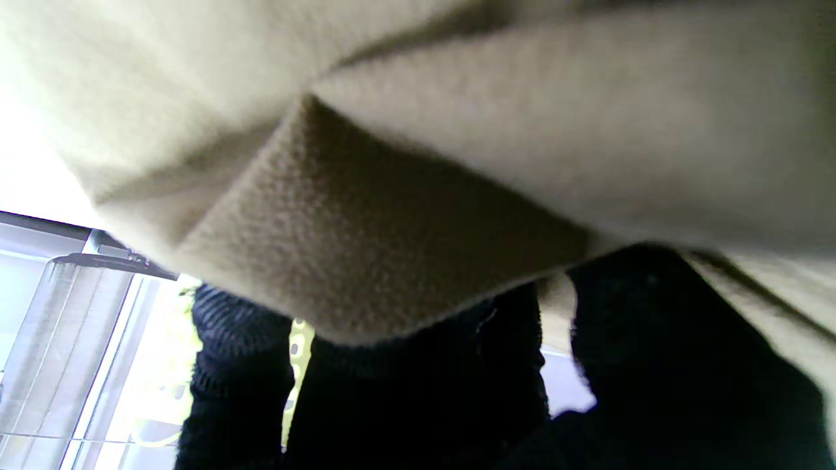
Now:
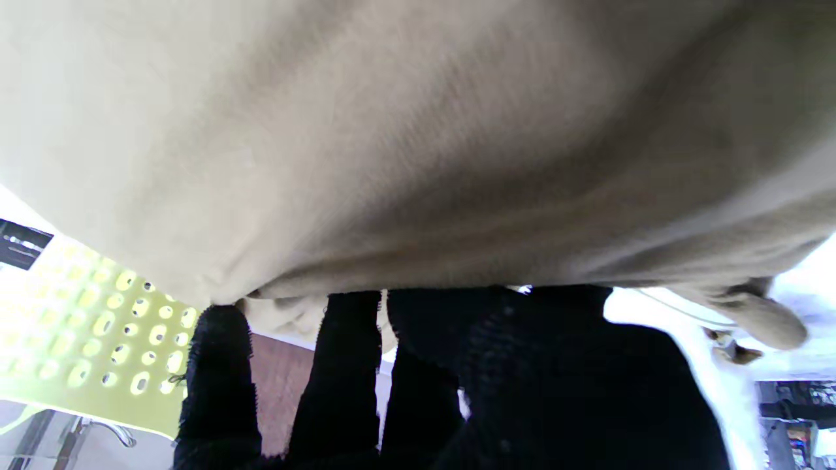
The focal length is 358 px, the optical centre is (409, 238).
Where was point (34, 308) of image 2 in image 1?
[184, 329]
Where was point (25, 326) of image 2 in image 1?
[180, 349]
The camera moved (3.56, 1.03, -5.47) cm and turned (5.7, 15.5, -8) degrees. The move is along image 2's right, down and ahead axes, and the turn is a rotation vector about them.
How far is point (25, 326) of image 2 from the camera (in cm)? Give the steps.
Same point in image 1: (180, 349)
Lens distortion: too large to triangulate
Depth by eye ≈ 24.3 cm
